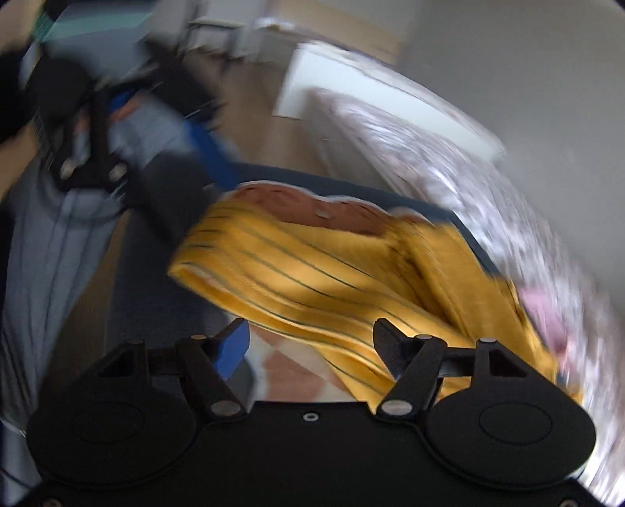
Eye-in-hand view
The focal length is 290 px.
the point at column 206, row 53 further from lens than the point at column 241, row 332
Write 1 for yes and 0 for no.
1
I need to know which of the point at column 338, row 462 and the point at column 140, row 93 is farther from the camera.
The point at column 140, row 93
camera distance: the point at column 177, row 358 less than the point at column 348, row 72? Write 1 for yes and 0 for no.
1
How far back from the lens is the point at column 118, row 367? Answer in millimetres. Roughly is fine. Spell it out.
Sixty-seven millimetres
Any idea how far the point at column 348, row 72 is from the point at column 241, row 332? Answer in millimetres. Roughly is fine. Spell it out.
One thousand four hundred twenty-six millimetres
